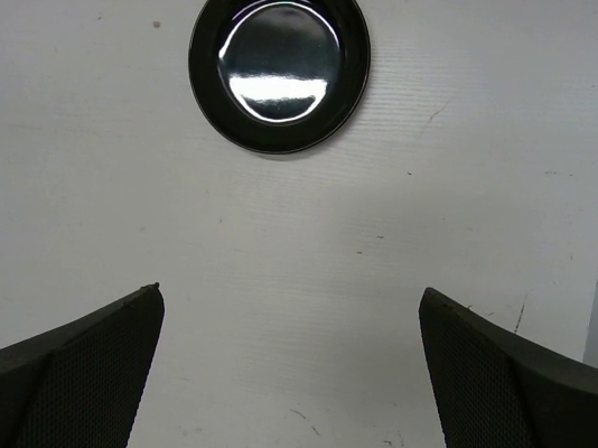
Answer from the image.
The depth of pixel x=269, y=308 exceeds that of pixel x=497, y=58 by 2.1 in.
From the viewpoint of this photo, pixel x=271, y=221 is 15.4 in away.
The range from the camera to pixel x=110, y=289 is 16.8 in.
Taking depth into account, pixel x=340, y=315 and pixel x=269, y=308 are 2.6 in apart.
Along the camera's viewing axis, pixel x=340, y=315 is 15.1 in out.
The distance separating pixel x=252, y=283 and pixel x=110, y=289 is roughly 5.7 in.
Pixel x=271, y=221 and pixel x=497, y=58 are 8.8 in apart.
